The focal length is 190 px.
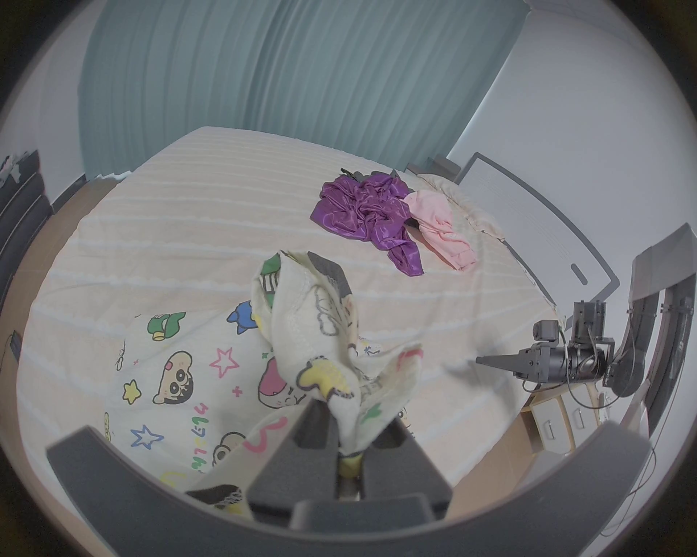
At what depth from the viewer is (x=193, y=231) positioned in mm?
269

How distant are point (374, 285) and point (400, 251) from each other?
13.4 cm

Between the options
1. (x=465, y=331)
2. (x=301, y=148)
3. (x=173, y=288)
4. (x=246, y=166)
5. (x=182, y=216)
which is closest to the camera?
(x=173, y=288)

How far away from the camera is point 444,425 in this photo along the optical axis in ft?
0.67

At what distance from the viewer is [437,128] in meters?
1.32

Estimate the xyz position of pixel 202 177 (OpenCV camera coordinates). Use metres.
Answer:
(-0.379, -0.265, 0.381)

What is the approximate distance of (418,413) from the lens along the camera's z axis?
0.21 metres

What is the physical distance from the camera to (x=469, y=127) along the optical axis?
4.150 feet

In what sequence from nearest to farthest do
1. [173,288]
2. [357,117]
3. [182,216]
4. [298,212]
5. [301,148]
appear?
[173,288] → [182,216] → [298,212] → [301,148] → [357,117]

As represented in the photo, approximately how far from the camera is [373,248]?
0.42 meters

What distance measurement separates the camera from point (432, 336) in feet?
1.01

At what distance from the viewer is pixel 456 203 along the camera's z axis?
3.535 ft

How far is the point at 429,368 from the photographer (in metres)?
0.26

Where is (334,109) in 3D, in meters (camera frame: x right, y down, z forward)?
(-0.087, -1.189, 1.043)

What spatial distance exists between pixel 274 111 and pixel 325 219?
3.971 feet

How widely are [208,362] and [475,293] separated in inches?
22.90

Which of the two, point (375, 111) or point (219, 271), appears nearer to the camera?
point (219, 271)

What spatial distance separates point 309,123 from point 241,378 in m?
1.52

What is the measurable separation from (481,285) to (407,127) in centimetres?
148.4

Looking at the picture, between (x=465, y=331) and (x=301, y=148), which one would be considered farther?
(x=301, y=148)

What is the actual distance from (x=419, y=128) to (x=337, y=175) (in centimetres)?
128.6

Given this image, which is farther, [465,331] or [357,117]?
[357,117]

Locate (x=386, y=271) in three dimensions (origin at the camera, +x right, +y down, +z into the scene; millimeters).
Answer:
(82, -14, 382)
